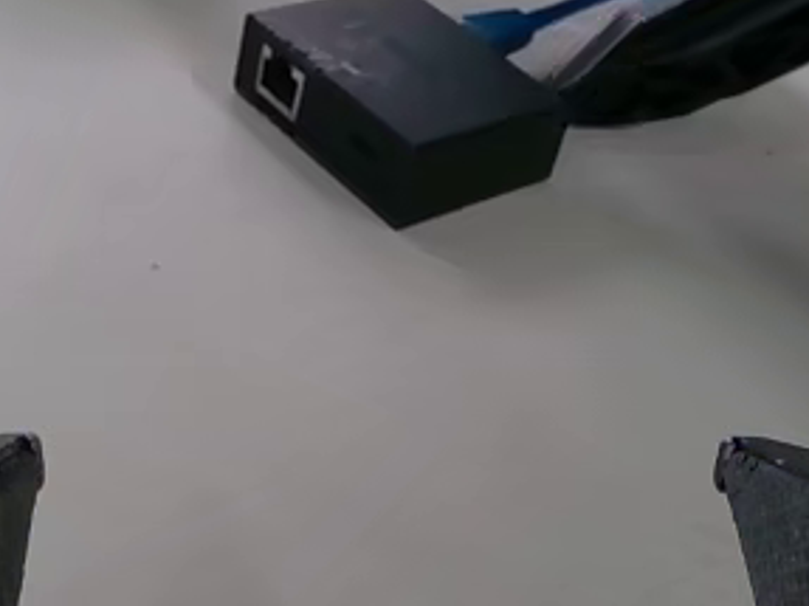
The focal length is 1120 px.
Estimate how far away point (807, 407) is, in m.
0.190
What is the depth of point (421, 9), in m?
0.239
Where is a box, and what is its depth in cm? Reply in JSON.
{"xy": [401, 108], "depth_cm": 21.1}
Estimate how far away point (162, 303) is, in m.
0.182
